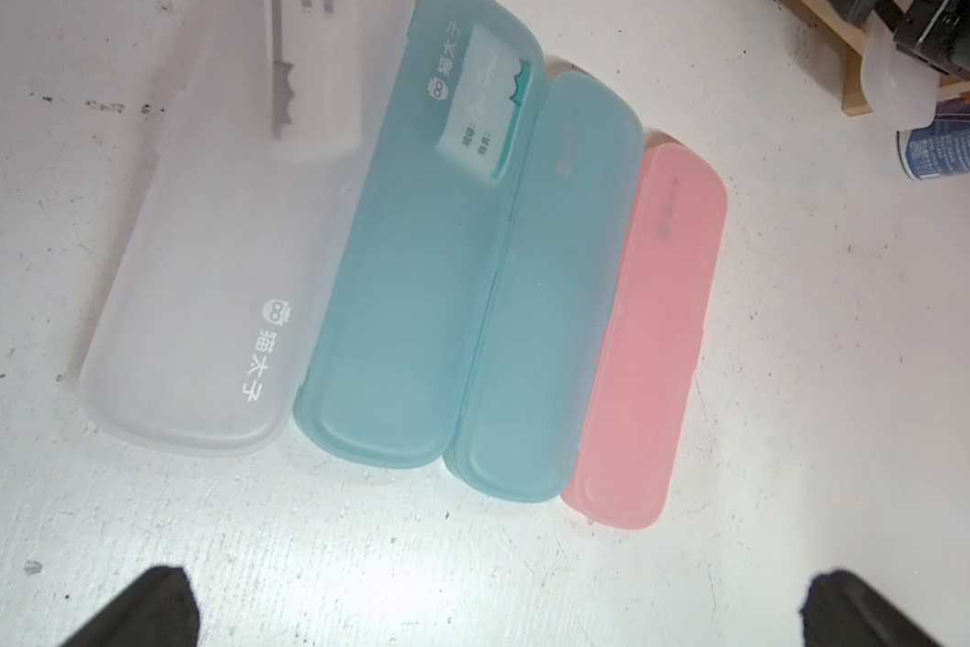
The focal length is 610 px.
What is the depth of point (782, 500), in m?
0.457
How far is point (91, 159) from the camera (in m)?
0.228
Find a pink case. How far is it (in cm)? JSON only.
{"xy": [648, 357], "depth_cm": 37.3}
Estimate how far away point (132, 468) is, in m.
0.233
